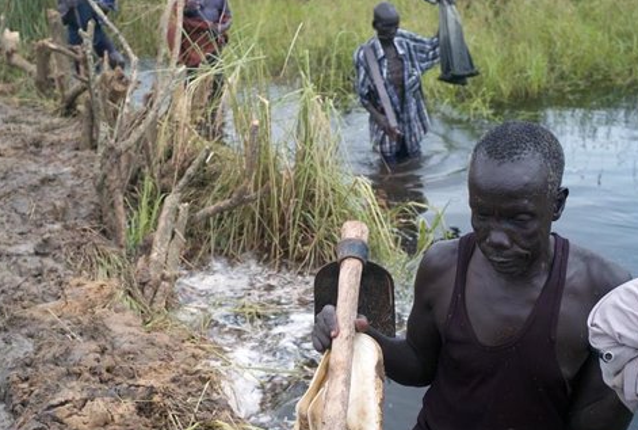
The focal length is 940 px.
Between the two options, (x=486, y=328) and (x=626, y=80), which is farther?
(x=626, y=80)

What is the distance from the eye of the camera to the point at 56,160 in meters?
5.85

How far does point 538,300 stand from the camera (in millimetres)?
1963

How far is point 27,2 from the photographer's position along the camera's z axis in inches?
385

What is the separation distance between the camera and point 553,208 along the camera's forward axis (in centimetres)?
193

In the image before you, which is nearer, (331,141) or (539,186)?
(539,186)

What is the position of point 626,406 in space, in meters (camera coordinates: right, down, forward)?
(0.57, 0.35, 1.74)

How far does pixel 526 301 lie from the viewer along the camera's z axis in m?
2.01

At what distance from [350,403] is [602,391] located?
541mm

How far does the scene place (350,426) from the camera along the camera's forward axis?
2073 mm

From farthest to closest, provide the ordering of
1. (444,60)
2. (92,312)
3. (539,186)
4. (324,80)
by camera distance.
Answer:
(324,80) → (444,60) → (92,312) → (539,186)

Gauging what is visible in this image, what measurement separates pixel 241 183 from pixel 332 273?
9.51 ft

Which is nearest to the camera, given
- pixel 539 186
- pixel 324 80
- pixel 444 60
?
pixel 539 186

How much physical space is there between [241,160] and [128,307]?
1543 mm

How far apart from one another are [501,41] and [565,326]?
330 inches

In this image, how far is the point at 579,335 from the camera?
194cm

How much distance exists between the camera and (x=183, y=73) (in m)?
5.14

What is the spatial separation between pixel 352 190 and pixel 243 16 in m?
5.62

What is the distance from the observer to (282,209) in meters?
5.24

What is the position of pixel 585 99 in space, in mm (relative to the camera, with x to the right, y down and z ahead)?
(2637, -1138, 9310)

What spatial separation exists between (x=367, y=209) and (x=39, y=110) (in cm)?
334

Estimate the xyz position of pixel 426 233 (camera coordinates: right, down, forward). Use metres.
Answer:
(0.63, 0.11, 5.55)

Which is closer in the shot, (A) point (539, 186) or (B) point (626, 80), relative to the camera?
(A) point (539, 186)
